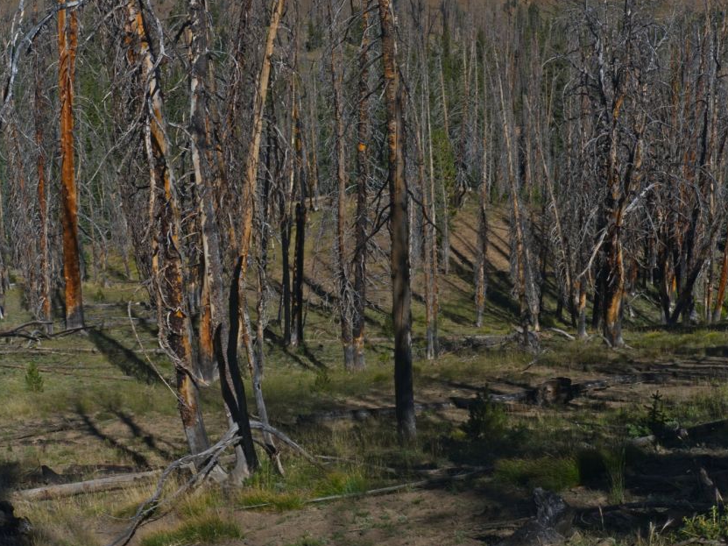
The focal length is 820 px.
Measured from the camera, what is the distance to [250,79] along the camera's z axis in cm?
976

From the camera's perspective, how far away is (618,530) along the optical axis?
604 cm

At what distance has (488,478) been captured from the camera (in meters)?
8.17

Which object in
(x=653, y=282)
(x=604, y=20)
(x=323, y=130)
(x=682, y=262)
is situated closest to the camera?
(x=604, y=20)

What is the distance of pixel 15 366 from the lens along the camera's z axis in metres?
19.0

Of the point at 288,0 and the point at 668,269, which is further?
the point at 668,269

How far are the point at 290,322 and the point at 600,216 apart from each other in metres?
11.2

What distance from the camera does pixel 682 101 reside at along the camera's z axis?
1155 inches

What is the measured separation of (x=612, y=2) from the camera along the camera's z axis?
67.7ft

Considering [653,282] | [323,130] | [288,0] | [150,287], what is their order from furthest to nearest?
[323,130] → [653,282] → [288,0] → [150,287]

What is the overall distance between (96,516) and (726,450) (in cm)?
638

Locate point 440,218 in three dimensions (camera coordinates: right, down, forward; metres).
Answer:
(4.08, -2.91, 43.90)

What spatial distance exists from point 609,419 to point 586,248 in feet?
44.1

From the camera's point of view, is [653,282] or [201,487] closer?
[201,487]

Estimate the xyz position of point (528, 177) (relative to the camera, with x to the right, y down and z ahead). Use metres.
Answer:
(7.20, -4.17, 35.93)

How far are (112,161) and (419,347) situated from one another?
19.6 meters

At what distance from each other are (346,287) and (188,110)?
9.80 m

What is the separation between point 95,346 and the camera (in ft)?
74.5

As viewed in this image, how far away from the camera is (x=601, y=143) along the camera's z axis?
20.6 meters

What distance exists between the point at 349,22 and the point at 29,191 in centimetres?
1886

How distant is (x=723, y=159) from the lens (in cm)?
2666

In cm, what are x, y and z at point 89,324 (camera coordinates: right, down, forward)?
(-873, 165, 2591)

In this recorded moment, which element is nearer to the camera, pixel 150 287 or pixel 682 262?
pixel 150 287
